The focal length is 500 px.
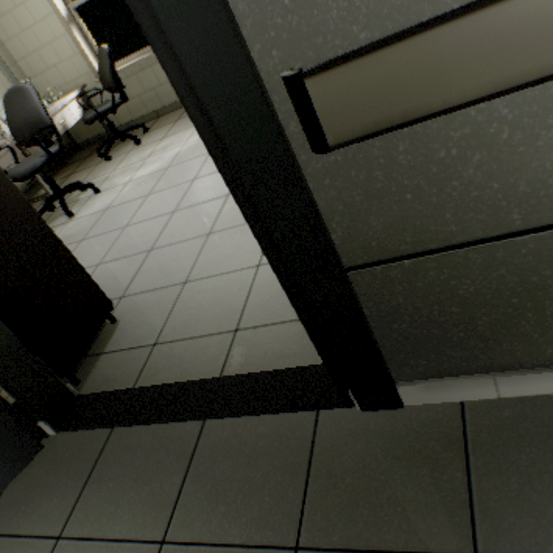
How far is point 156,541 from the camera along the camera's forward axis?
168cm

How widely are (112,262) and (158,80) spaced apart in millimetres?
3664

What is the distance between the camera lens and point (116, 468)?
2.03m

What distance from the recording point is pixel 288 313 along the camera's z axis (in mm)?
2341

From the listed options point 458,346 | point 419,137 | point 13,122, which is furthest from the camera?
point 13,122

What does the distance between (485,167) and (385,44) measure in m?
0.37

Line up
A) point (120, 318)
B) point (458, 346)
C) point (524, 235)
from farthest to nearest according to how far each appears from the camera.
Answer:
point (120, 318), point (458, 346), point (524, 235)

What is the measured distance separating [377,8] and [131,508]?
1.79m

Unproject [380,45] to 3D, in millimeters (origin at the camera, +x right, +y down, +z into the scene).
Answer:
(195, -434, 959)

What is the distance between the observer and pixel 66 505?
1.98 metres

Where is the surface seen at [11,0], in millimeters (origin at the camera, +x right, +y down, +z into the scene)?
(-3264, -3376, 6107)

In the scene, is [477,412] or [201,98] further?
[477,412]

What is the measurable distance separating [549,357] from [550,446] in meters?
0.25

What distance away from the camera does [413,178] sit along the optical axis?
118 centimetres

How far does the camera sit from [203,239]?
3.33m

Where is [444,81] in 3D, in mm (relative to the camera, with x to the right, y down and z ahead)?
(322, -373, 980)

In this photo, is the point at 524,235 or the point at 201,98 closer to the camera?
the point at 201,98

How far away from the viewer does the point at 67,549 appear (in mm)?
1812

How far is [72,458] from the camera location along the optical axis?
7.17 feet

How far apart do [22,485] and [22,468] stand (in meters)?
0.07

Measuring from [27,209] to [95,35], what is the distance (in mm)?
4781

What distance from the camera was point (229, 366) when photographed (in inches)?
87.6

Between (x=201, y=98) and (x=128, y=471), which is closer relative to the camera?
(x=201, y=98)
